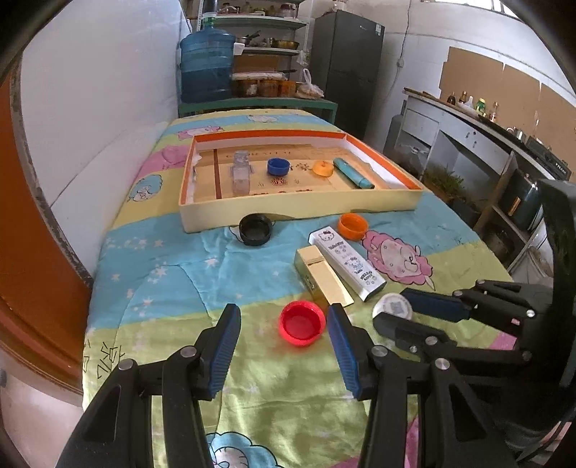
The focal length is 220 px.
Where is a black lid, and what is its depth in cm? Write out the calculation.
Location: (255, 228)
Opposite edges: (238, 229), (271, 229)
Size in the image = 271 − 238 = 33 px
Real size ≈ 3.0 cm
Depth = focal length × real size / size in the image = 220 × 3.0 / 33 = 20.0 cm
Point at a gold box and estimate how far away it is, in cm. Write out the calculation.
Location: (327, 289)
Opposite edges: (307, 288), (333, 271)
Size in the image = √((333 − 307)² + (288 − 271)²) = 31 px
Real size ≈ 2.3 cm
Depth = focal length × real size / size in the image = 220 × 2.3 / 31 = 16.3 cm
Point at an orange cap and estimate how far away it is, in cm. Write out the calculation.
Location: (352, 226)
Opposite edges: (338, 219), (365, 233)
Size in the image = √((365 − 338)² + (233 − 219)²) = 30 px
Real size ≈ 3.1 cm
Depth = focal length × real size / size in the image = 220 × 3.1 / 30 = 22.7 cm
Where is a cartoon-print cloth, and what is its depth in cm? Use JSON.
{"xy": [284, 408], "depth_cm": 10.6}
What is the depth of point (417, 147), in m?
1.262
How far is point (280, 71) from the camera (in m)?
1.596
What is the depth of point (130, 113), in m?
0.256
